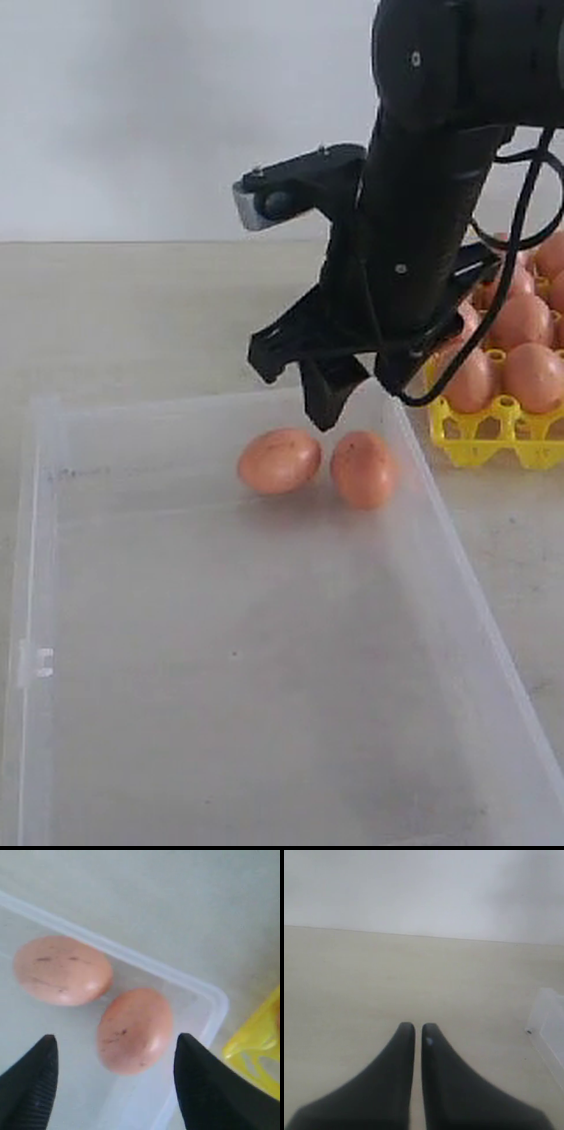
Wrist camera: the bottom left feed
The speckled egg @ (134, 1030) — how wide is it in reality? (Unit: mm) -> 44 millimeters
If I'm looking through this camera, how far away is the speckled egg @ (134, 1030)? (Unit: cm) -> 15.9 centimeters
